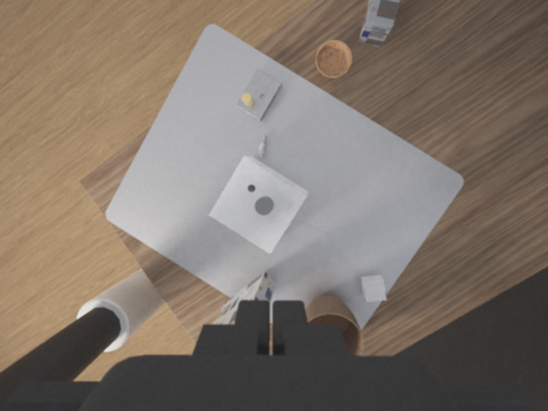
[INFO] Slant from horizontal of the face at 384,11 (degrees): 0
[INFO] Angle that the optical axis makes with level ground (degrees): 82
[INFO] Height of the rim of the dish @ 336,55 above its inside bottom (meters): 0.014
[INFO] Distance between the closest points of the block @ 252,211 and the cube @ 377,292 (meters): 0.138
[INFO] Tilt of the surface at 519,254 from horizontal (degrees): 0
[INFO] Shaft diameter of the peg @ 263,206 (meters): 0.023
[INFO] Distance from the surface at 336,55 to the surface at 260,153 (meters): 0.177
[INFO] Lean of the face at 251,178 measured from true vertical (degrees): 90
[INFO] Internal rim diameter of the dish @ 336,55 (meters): 0.046
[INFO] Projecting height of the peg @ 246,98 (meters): 0.025
